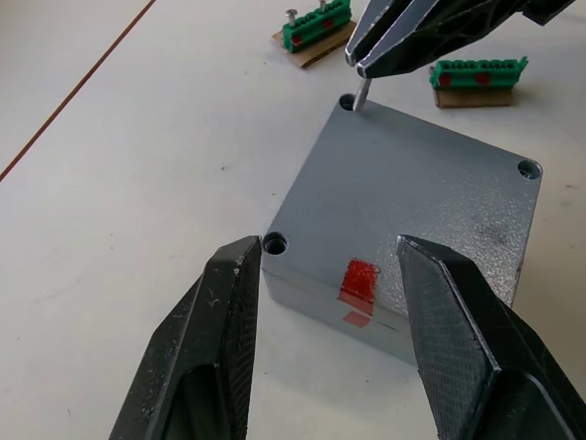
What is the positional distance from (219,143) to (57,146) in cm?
8.4

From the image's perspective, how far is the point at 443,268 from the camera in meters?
0.075

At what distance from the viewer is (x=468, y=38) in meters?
0.125

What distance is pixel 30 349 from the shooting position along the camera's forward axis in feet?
0.522

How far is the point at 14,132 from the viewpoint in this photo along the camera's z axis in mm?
203

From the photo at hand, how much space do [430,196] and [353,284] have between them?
4.0cm

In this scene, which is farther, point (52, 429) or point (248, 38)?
point (248, 38)

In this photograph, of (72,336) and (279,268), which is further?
(72,336)

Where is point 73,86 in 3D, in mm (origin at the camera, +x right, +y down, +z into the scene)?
(-124, -75, 217)

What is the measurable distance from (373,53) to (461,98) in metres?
0.107

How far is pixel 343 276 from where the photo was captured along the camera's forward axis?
117 millimetres

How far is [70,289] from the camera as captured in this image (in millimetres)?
170

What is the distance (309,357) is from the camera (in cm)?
15.7

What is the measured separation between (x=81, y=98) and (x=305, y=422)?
201 mm

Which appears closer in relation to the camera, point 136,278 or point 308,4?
point 136,278

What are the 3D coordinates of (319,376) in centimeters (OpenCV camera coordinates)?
(1.1, 6.2, 15.4)

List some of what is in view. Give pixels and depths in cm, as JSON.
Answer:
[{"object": "lid", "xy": [411, 187], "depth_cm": 13.0}, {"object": "small screw", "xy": [363, 89], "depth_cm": 13.8}]

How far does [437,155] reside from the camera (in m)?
0.135
